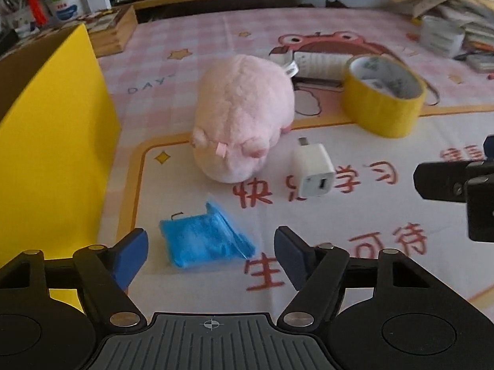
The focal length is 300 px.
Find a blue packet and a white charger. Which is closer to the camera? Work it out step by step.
Blue packet: at (206, 239), depth ≈ 17.2 cm
White charger: at (313, 169), depth ≈ 19.2 cm
Depths: 17.2 < 19.2
Closer to the camera: blue packet
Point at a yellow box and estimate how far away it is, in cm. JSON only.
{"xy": [25, 166], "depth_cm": 13.0}
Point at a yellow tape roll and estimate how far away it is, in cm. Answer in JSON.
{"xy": [384, 96], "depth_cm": 21.8}
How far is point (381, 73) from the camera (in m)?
0.273
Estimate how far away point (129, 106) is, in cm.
32.0
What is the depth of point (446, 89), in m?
0.282
